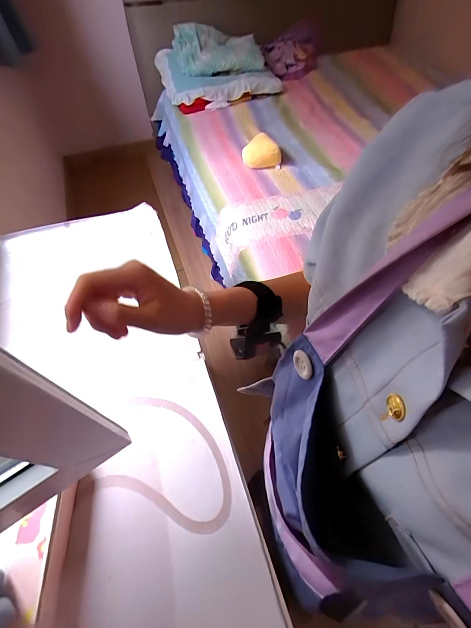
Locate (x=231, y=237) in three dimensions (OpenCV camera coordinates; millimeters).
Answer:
(-19, -346, 1372)

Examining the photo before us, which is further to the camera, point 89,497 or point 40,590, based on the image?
point 89,497

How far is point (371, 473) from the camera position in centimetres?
19.3

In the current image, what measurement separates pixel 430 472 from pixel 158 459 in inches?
21.96

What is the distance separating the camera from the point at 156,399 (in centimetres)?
66.8

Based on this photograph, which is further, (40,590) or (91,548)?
(91,548)

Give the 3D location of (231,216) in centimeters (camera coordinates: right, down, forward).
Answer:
(-1.8, -45.8, 143.3)

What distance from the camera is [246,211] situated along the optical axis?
144.8 centimetres

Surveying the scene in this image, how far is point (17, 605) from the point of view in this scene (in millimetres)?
434

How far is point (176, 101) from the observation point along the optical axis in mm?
2226

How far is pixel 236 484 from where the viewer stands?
0.57 metres

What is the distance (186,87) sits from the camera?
7.675 ft

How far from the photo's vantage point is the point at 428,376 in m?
0.14

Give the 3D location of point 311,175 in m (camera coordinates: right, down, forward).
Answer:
(0.405, -0.740, 1.625)

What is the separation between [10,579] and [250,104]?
278.8 cm

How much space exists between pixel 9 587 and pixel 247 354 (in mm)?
498

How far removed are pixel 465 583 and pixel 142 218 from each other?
1079mm

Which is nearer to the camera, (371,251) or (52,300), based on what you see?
(371,251)

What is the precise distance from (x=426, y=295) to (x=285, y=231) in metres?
1.24

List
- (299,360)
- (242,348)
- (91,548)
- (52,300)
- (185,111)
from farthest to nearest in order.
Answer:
1. (185,111)
2. (52,300)
3. (91,548)
4. (242,348)
5. (299,360)

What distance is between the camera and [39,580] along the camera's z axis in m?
0.45

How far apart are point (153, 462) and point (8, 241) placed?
2.655ft

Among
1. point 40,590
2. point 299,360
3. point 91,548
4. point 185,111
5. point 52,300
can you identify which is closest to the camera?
point 299,360
